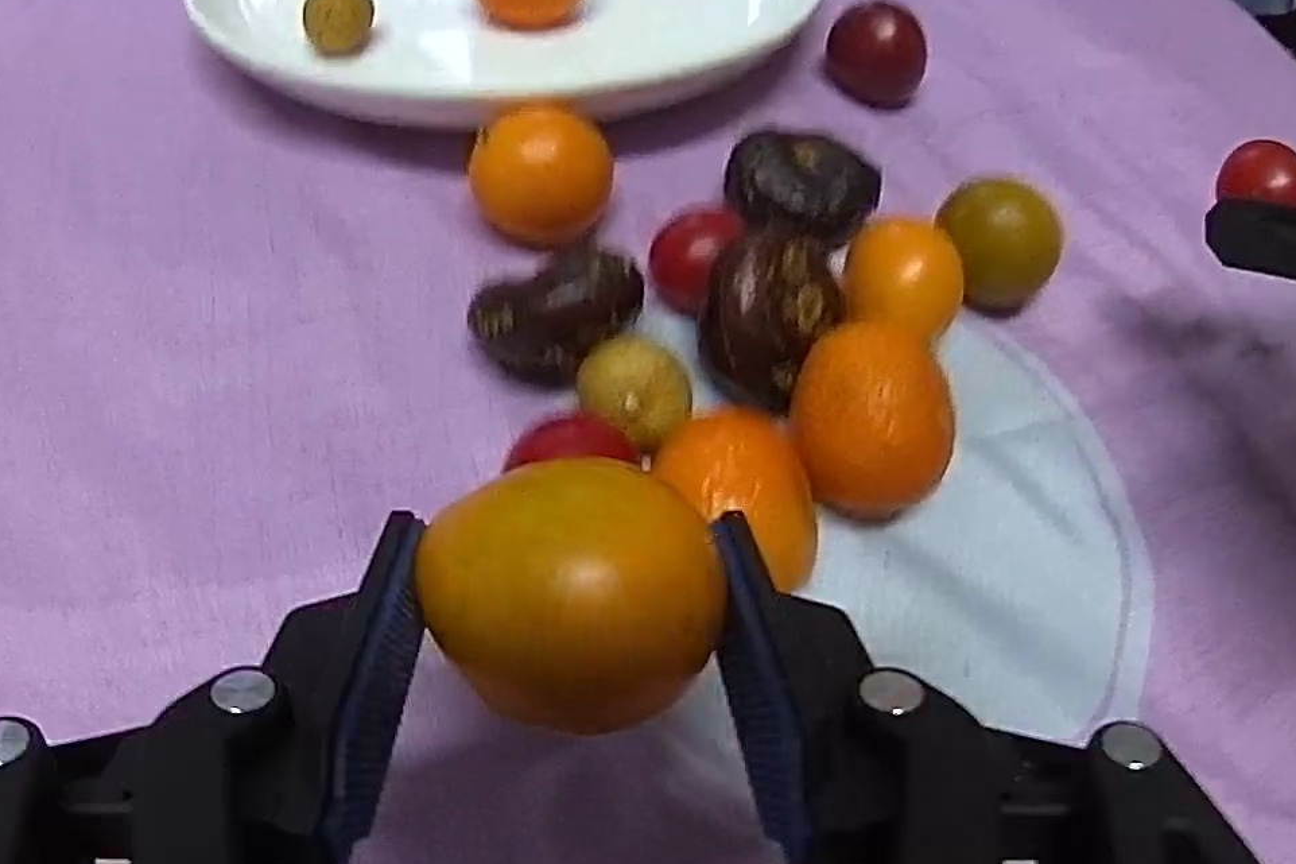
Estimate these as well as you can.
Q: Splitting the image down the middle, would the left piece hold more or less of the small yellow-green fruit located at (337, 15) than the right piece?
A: more
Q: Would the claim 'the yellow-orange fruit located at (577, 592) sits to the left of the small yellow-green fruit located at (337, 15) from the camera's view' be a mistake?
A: yes
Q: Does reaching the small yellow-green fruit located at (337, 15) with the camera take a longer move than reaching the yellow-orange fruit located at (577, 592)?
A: yes
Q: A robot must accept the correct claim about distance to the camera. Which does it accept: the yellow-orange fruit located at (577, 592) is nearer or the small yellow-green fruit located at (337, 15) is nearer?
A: the yellow-orange fruit is nearer
